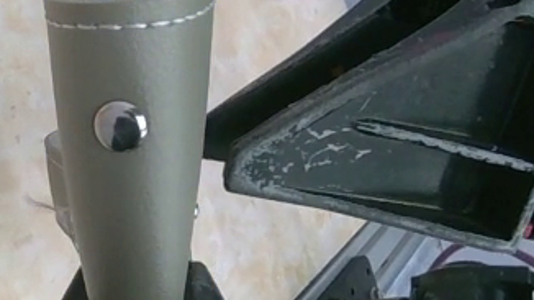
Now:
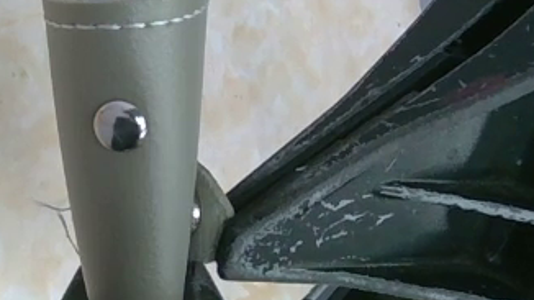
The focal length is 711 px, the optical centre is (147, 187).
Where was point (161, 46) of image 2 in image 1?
moved
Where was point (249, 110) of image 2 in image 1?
hidden
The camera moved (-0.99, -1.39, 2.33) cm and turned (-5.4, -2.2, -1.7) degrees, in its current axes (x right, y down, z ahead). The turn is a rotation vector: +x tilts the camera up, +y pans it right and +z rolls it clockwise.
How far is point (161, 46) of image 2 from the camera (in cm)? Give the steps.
In image 1: it moved, so can't triangulate
Depth: about 8.6 cm
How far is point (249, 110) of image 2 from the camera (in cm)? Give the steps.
In image 1: hidden, so can't triangulate
Depth: about 43.6 cm
